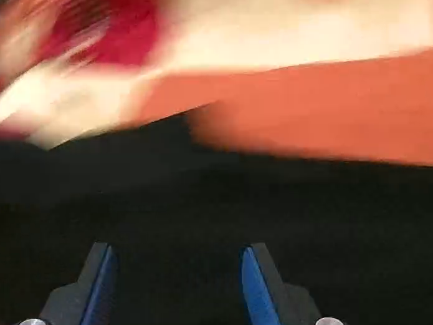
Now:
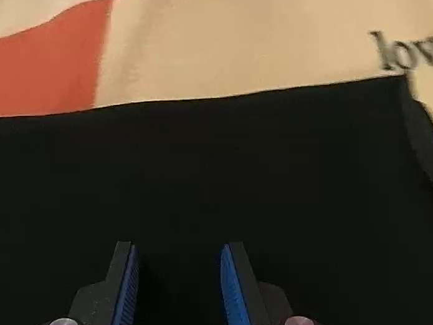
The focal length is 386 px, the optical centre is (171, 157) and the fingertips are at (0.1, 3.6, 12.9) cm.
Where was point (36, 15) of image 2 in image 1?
[361, 48]
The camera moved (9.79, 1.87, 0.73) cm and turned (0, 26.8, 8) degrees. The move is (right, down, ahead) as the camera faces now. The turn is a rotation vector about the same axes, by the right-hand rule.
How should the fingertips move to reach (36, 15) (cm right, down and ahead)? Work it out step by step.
Same point in image 1: (361, 48)
Lens distortion: too large to triangulate
Estimated depth ≈ 24.9 cm
Right of the camera ≈ -9.6 cm
Down from the camera ≈ -10.1 cm
From the fingertips = (right, down, depth) - fingertips = (-9.6, -10.1, 24.9) - (0.1, 3.6, 12.9) = (-9.7, -13.7, 12.0) cm
Between the fingers? no
